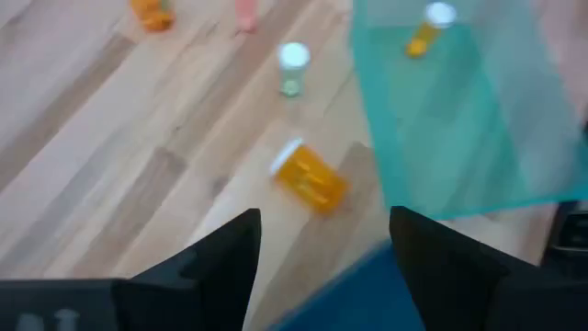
Operator: distance from camera to pixel 237,208?
Robot: 30.1 centimetres
Operator: Distance between pixel 134,182 and pixel 336,175 please
Robot: 20.7 centimetres
Operator: How much distance separates the camera from pixel 481,99?
Robot: 35.9 centimetres
Operator: In terms of depth, which comes first from the camera: pixel 65,288 or pixel 460,199?
Robot: pixel 65,288
Operator: Checking: how far is pixel 548,81 from pixel 460,199?
Robot: 14.9 centimetres
Operator: Not the pixel distance, the real one: how far is pixel 237,208 from pixel 65,288?
Robot: 26.9 centimetres
Operator: quick q: pixel 134,182 under 10 centimetres from the cam?
Robot: no
